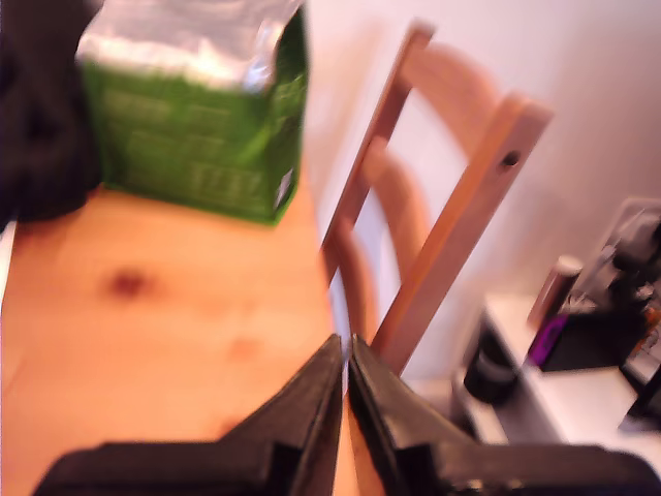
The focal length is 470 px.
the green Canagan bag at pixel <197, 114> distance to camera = 404 millimetres
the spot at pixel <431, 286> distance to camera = 413 millimetres
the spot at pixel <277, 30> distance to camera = 374 millimetres
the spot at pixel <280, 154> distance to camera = 435 millimetres
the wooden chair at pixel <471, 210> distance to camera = 376 millimetres
